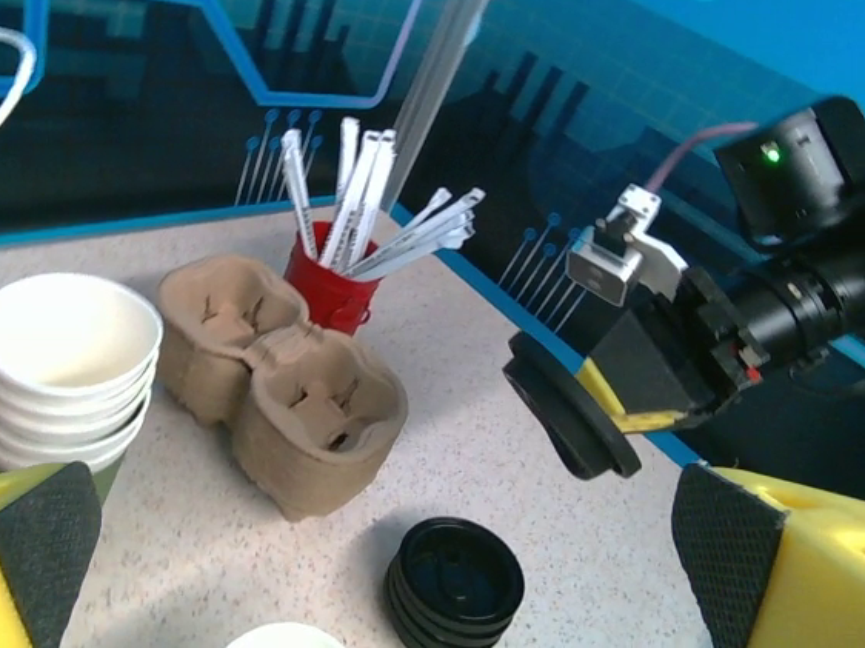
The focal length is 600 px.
Is 'go right' good advice for getting the gripper to the lid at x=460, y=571, judging by the camera view?
yes

In the camera image, with column numbers increasing leftward, does the lid have a smaller or larger column number than the gripper?
smaller

After rotating the image 180 degrees, would the lid be shown higher than the brown pulp cup carrier?
yes

